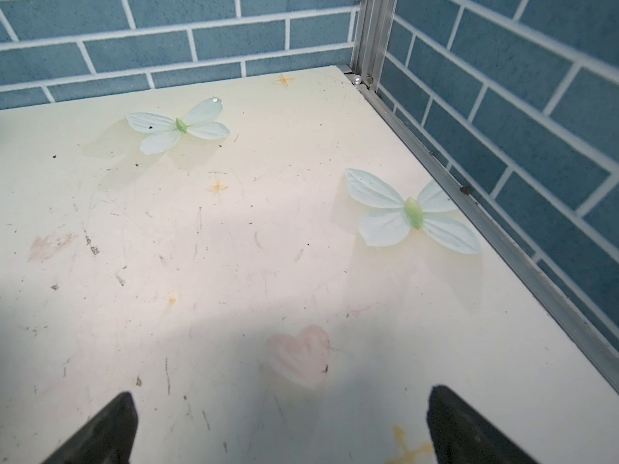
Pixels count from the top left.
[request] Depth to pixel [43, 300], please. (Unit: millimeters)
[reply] 171 millimetres
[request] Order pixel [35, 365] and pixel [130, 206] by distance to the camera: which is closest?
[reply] Pixel [35, 365]
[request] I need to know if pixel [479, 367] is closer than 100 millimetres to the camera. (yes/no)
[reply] No
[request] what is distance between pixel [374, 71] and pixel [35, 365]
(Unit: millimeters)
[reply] 477 millimetres
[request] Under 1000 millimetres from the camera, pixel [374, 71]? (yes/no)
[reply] Yes
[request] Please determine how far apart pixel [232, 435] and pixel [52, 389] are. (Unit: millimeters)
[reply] 100 millimetres
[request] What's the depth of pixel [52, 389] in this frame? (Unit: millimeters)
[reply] 142 millimetres
